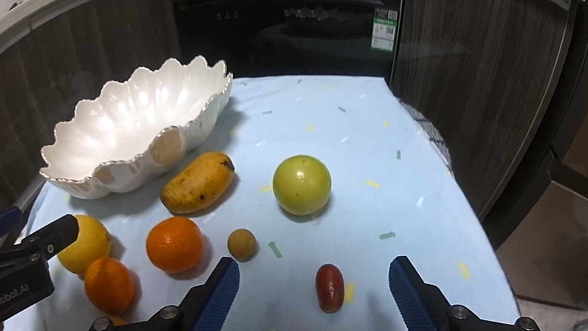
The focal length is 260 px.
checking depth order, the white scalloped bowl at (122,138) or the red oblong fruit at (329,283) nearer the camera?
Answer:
The red oblong fruit.
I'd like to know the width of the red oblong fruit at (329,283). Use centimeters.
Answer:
2 cm.
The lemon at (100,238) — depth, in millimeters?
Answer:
159 mm.
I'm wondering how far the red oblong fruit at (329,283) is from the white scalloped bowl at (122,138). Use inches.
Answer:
14 in.
